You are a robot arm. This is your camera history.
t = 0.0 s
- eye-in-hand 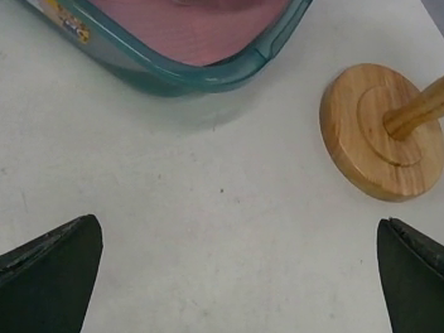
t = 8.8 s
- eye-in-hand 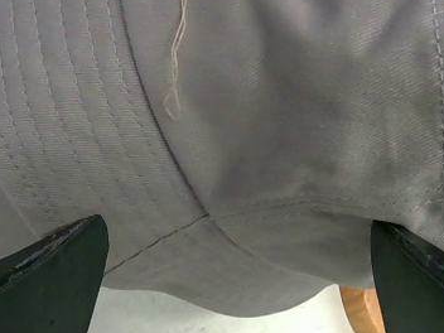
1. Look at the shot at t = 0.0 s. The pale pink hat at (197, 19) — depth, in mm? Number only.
395
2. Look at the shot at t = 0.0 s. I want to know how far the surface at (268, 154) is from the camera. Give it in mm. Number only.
466
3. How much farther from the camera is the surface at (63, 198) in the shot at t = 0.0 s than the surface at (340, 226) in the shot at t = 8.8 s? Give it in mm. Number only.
234
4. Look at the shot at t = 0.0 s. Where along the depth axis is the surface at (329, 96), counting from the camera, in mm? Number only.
501
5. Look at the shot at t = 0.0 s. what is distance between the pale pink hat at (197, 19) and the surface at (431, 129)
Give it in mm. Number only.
298
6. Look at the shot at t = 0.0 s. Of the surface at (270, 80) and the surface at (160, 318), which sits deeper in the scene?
surface at (270, 80)
